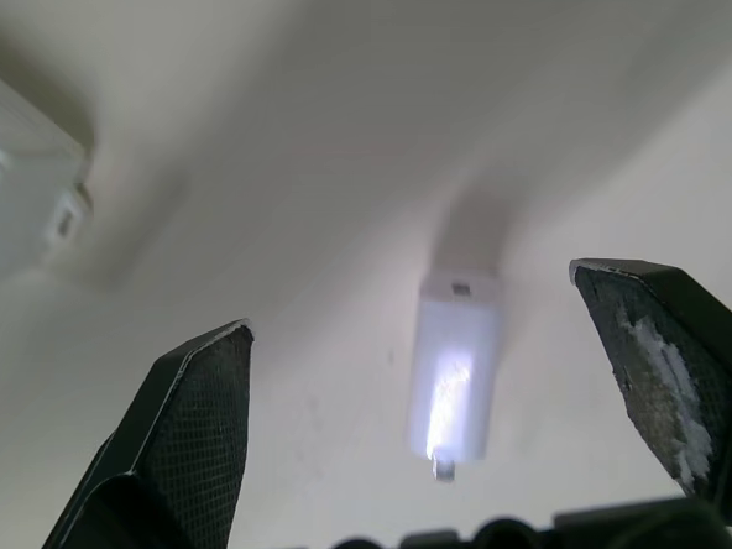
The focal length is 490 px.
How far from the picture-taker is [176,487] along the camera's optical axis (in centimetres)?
6.6

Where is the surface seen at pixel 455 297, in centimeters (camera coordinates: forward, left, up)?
(13.6, -2.5, -0.6)

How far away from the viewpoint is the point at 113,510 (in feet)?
0.198

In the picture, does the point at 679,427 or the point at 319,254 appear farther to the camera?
the point at 319,254

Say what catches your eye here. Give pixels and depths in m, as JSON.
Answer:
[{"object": "charger", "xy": [454, 378], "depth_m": 0.135}]

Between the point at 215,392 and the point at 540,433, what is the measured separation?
93 millimetres

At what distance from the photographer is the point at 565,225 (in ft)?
0.440

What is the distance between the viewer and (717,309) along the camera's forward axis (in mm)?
69

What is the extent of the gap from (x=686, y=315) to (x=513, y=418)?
3.00 inches

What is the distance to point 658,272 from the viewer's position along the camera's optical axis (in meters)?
0.079

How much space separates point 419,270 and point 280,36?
0.075 metres

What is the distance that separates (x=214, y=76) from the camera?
0.137 m

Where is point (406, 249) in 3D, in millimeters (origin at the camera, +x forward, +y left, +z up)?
(141, -12, 7)

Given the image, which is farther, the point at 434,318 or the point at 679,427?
the point at 434,318

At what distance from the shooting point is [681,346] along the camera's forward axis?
6.8 cm

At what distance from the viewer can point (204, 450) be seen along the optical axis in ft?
0.248

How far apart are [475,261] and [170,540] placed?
0.102m
